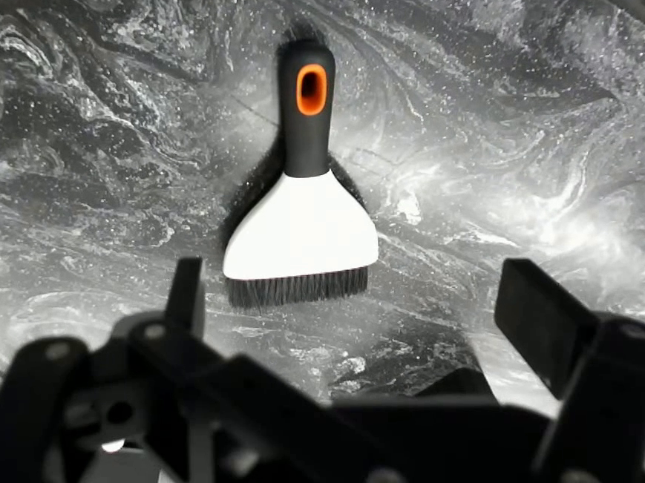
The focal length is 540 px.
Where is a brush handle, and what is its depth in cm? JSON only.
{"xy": [306, 62], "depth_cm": 37.3}
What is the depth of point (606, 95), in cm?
44.8
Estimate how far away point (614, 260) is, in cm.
61.5
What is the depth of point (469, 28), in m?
0.394
